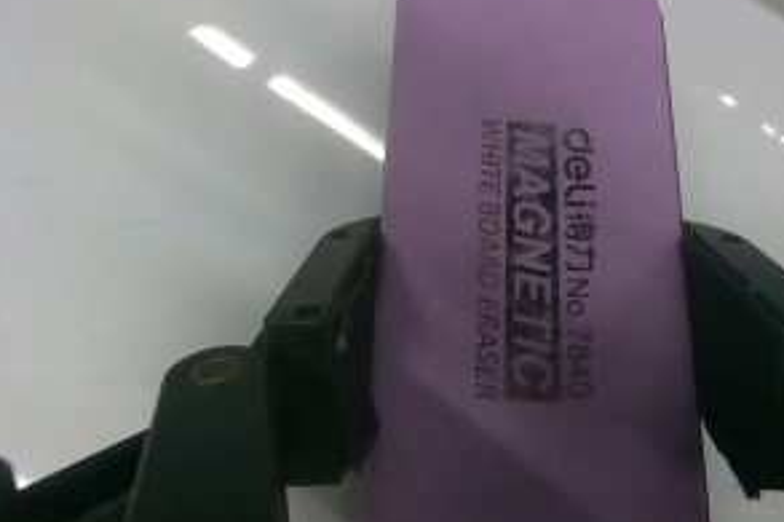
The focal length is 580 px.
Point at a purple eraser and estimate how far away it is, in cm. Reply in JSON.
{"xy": [536, 459], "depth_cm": 7.7}
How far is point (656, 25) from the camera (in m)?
0.094
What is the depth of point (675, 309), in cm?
8.2
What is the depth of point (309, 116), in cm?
12.8
